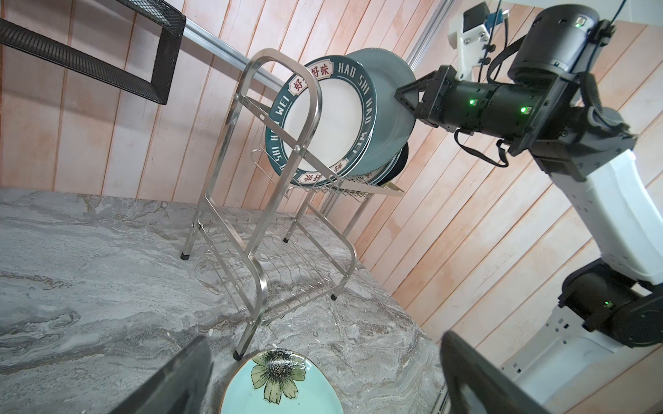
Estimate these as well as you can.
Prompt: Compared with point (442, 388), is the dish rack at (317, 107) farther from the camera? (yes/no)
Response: no

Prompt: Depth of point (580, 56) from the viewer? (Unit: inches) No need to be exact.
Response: 9

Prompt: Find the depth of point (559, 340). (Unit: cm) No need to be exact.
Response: 38

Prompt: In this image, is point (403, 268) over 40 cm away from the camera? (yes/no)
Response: yes

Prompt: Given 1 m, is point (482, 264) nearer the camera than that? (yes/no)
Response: yes

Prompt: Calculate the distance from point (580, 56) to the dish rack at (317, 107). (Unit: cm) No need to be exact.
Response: 27

